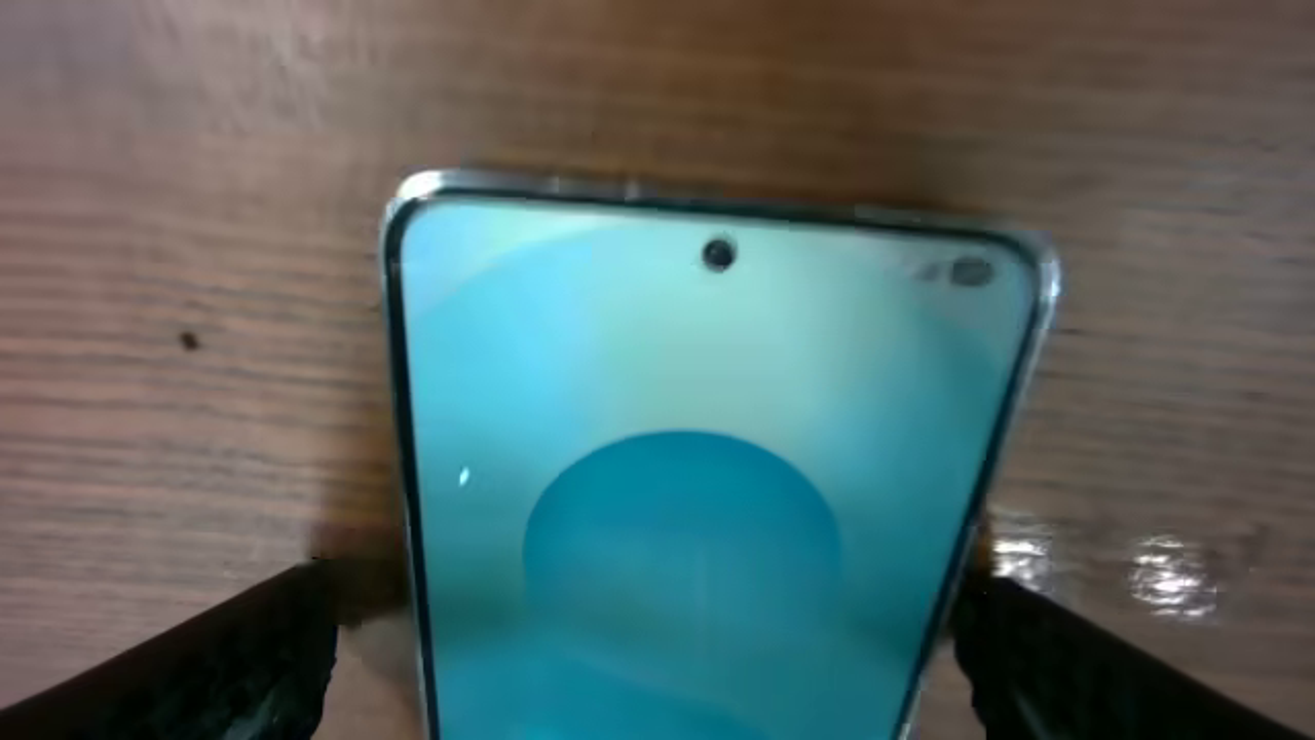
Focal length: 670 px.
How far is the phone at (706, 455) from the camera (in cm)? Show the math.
Real span ≈ 7.2 cm
Edges: (401, 455), (995, 455)
Span in the image = 995 − 401 = 594 px
Distance from the camera = focal length × real span ÷ span in the image = 670 × 7.2 ÷ 594 = 8.1 cm
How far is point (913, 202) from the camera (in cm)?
7.6
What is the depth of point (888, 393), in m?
0.076
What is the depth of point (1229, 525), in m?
0.093
